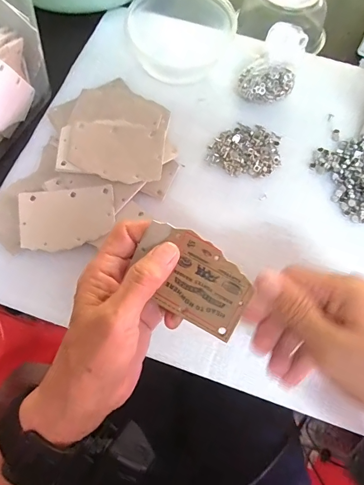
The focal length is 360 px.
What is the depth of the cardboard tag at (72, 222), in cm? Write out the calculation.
Edges: (19, 224), (114, 214)
Physical size: about 8.7 cm
Size in the image = sqrt((114 - 19)^2 + (224 - 214)^2) = 96 px
Distance from the camera = focal length * physical size / size in the image = 360 * 8.7 / 96 = 32.6 cm
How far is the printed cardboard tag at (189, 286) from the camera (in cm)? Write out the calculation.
Edges: (136, 247), (244, 306)
Physical size: about 8.5 cm
Size in the image = sqrt((244 - 136)^2 + (306 - 247)^2) = 123 px
Distance from the camera = focal length * physical size / size in the image = 360 * 8.5 / 123 = 24.9 cm
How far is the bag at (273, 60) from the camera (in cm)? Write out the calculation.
Edges: (301, 28), (253, 102)
Physical size: about 9.1 cm
Size in the image = sqrt((301 - 253)^2 + (102 - 28)^2) = 88 px
Distance from the camera = focal length * physical size / size in the image = 360 * 9.1 / 88 = 37.2 cm
